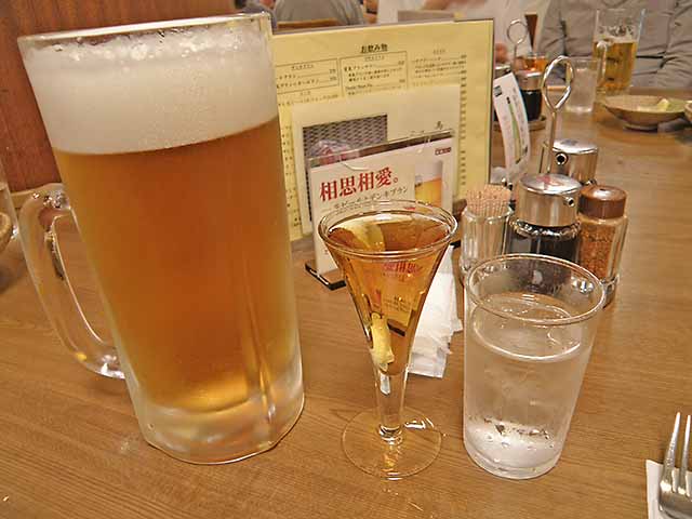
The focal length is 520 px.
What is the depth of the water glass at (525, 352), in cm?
26.8
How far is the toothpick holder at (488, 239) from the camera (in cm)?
44.2
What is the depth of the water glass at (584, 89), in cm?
98.6
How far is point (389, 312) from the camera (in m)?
0.236
